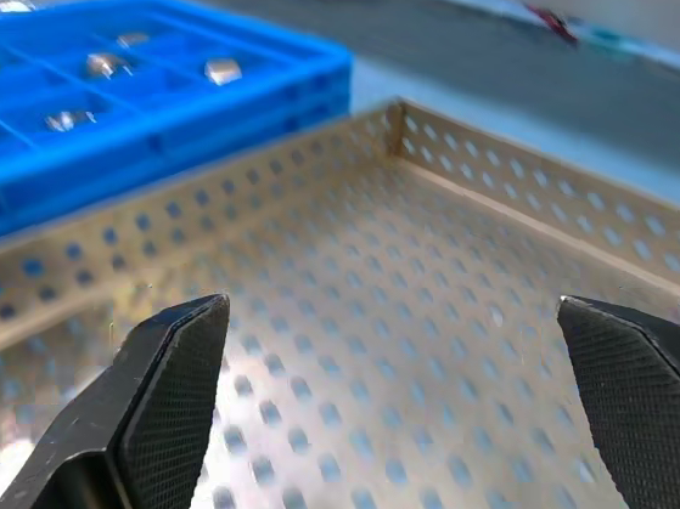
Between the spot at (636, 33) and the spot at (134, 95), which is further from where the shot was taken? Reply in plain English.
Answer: Of the spot at (134, 95) and the spot at (636, 33), the one farther from the camera is the spot at (636, 33).
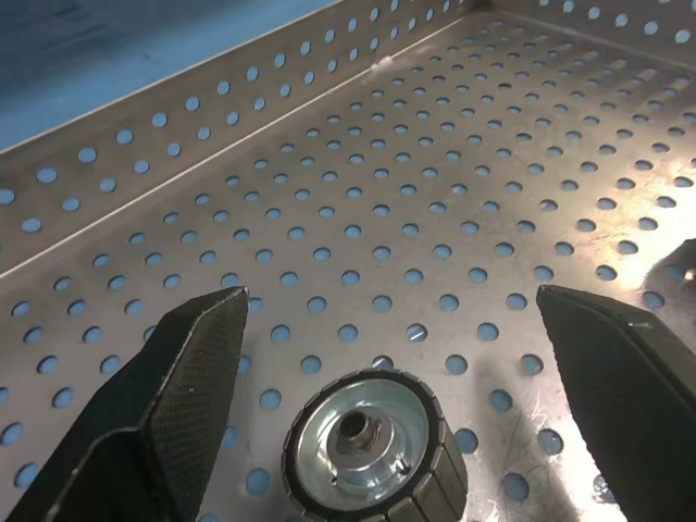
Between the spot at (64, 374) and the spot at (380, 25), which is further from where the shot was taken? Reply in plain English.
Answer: Of the spot at (380, 25) and the spot at (64, 374), the one farther from the camera is the spot at (380, 25).
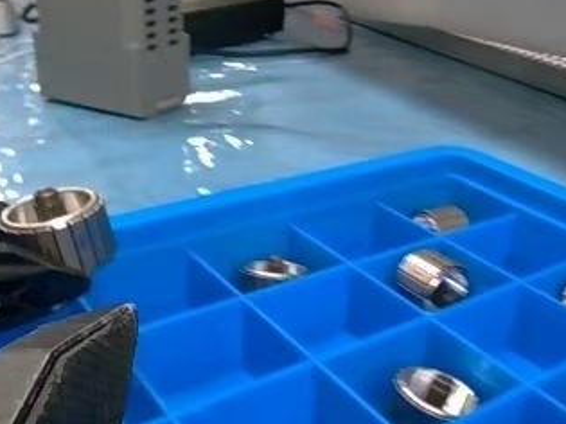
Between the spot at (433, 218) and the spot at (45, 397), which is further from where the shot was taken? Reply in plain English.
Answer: Of the spot at (45, 397) and the spot at (433, 218), the one farther from the camera is the spot at (433, 218).
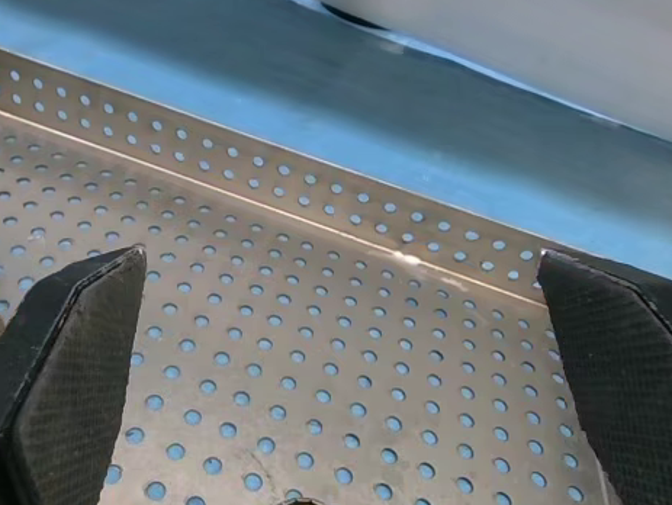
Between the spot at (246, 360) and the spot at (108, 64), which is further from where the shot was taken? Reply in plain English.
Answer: Of the spot at (108, 64) and the spot at (246, 360), the one farther from the camera is the spot at (108, 64).
